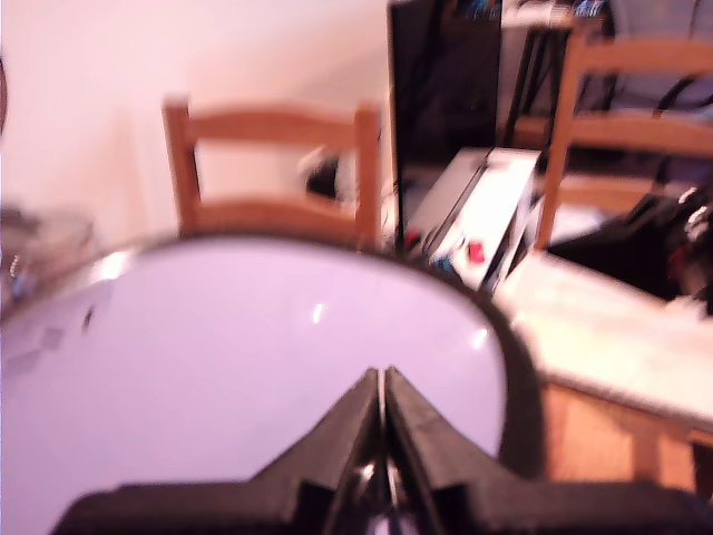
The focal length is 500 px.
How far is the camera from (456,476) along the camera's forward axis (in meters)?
0.08

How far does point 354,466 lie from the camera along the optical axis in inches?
3.47

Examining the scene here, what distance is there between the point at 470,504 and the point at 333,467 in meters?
0.03

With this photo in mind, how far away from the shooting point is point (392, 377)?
0.404ft

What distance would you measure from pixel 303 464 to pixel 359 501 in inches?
0.67

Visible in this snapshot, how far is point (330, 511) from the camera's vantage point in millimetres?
70

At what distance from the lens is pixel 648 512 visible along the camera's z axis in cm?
5.2

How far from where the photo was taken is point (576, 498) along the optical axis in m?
0.05

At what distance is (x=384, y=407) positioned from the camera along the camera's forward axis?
0.12m

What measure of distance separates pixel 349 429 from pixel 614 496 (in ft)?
0.17

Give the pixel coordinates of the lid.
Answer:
(257,369)

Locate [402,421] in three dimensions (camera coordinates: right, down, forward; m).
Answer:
(0.008, 0.031, 0.100)

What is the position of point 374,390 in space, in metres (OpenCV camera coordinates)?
(0.003, 0.029, 0.116)

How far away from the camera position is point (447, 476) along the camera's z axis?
0.260 ft
